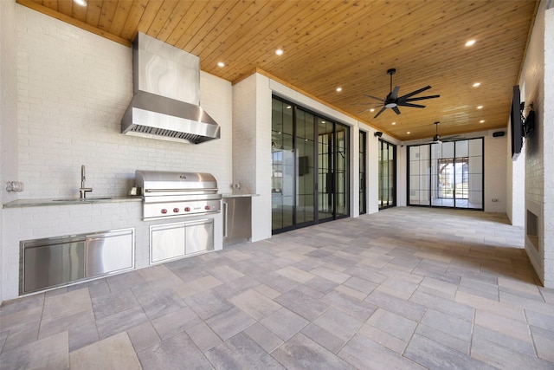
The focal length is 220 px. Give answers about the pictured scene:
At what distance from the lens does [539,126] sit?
8.77ft

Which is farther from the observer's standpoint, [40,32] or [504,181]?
[504,181]

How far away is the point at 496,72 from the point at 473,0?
248 cm

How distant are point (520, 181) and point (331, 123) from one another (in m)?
5.14

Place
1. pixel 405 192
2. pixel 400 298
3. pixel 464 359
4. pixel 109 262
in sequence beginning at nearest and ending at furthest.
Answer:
pixel 464 359 → pixel 400 298 → pixel 109 262 → pixel 405 192

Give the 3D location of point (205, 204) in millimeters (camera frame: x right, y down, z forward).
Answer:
(-1174, 313, 3621)

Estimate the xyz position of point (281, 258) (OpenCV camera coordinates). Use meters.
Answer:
(0.07, 1.10, 3.30)

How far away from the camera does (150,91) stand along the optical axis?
341cm

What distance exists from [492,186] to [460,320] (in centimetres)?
996

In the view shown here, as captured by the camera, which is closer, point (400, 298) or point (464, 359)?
point (464, 359)

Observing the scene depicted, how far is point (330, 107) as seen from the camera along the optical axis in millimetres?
6250

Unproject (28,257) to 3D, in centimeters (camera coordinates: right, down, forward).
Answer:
(-255, 75, 226)

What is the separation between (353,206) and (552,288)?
192 inches

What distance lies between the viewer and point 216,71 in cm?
440

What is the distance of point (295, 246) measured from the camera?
391 centimetres

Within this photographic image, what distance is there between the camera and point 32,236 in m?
2.28

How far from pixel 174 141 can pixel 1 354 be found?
310 centimetres

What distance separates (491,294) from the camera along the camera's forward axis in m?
2.25

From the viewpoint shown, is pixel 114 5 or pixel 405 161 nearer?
pixel 114 5

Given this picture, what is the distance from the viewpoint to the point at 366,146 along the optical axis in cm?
817

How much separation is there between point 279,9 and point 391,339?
3.70 metres

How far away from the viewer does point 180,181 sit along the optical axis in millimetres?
3377

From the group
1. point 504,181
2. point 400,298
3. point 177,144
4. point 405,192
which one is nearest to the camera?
point 400,298
